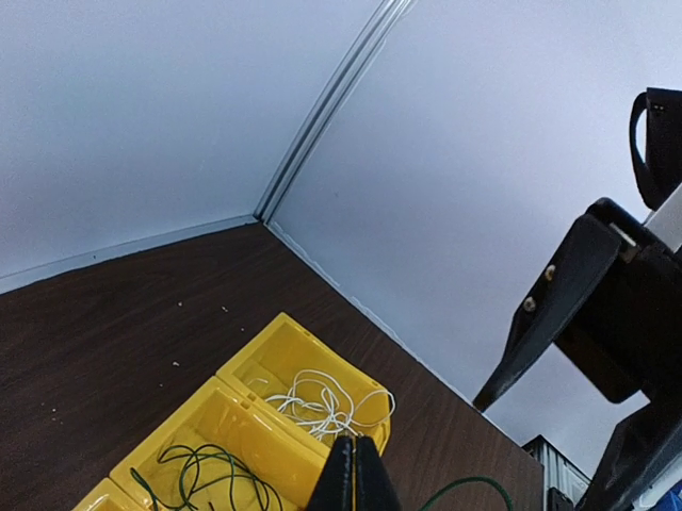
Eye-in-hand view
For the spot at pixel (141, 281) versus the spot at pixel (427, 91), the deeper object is the spot at pixel (427, 91).
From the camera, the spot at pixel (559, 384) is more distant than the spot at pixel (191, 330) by 17.4 cm.
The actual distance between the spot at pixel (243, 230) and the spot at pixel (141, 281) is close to 23.5 cm.
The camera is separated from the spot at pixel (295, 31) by 40.6 cm.
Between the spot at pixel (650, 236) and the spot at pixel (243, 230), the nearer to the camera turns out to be the spot at pixel (650, 236).
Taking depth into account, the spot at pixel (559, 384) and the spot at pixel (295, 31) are 71.0 cm apart.
